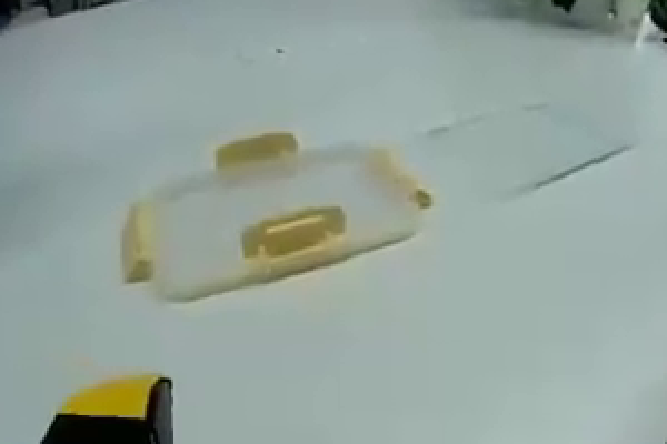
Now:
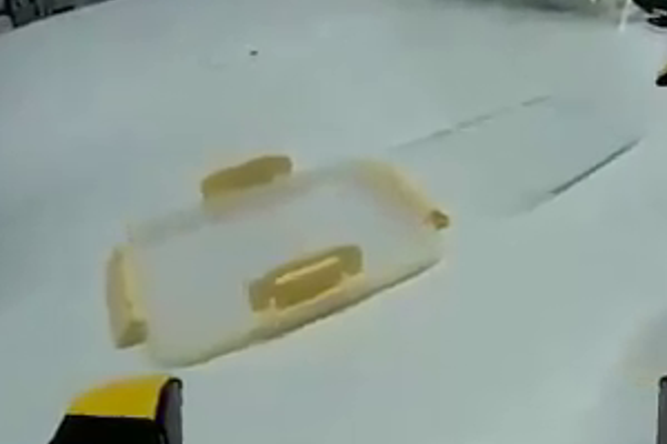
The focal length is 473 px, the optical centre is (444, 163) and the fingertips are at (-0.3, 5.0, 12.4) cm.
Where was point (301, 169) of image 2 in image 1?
[305, 148]
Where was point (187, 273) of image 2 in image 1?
[195, 226]
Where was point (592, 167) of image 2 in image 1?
[577, 166]
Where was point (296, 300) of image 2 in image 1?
[284, 251]
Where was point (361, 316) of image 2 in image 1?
[346, 272]
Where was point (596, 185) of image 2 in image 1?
[583, 182]
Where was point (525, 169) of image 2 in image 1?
[517, 164]
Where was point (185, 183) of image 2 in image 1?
[201, 152]
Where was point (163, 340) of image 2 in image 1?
[166, 278]
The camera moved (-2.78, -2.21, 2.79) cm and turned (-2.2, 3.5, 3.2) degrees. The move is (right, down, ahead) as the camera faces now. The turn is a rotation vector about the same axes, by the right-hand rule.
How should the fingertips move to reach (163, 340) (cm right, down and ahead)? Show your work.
Same point in image 1: (166, 278)
Lens distortion: too large to triangulate
Depth ~ 19.5 cm
Right of the camera ~ -14.1 cm
Down from the camera ~ 9.0 cm
From the fingertips = (right, down, depth) - fingertips = (-14.1, 9.0, 19.5) - (-0.3, 5.0, 12.4) = (-13.8, 4.0, 7.1) cm
Is that point where the fingertips would close? no
